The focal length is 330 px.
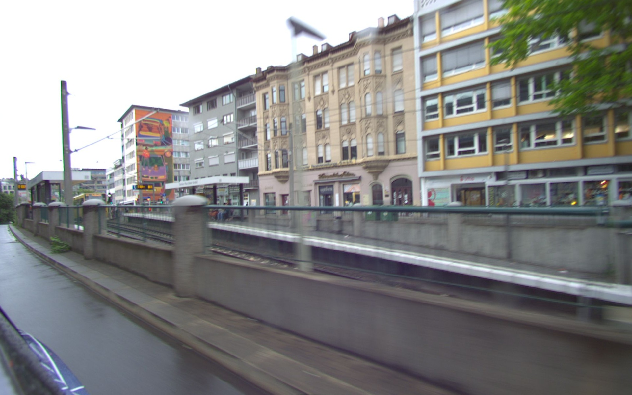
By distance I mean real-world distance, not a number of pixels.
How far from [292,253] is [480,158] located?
57.6ft

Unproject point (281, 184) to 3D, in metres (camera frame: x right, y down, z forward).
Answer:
(-3.59, -1.40, 39.30)

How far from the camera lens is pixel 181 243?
1964 centimetres

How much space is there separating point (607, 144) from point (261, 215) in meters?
26.1

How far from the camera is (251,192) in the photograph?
4257 centimetres

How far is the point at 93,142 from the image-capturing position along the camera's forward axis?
12.3 metres

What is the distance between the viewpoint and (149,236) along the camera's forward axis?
5818 millimetres

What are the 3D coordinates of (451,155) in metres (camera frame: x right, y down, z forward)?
(11.49, -3.24, 26.94)

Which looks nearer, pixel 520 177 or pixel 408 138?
pixel 520 177

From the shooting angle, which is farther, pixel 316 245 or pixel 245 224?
pixel 316 245

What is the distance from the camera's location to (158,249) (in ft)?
59.9

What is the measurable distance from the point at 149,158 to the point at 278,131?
47.3m

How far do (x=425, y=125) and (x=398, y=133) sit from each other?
2740mm

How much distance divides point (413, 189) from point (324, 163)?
32.8 ft

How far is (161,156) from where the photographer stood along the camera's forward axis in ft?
244

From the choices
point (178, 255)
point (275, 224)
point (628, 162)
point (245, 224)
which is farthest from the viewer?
point (628, 162)

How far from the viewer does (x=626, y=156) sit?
19848 mm

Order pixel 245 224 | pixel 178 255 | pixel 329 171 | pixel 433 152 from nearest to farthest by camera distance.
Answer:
pixel 245 224 < pixel 178 255 < pixel 433 152 < pixel 329 171

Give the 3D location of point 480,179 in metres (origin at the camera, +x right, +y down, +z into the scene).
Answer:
(13.18, -1.28, 25.51)

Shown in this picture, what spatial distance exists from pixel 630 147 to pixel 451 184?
10726mm

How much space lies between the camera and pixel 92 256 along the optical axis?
7.88 meters

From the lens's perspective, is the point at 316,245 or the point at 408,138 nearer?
the point at 316,245

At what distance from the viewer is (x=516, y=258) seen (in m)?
11.2
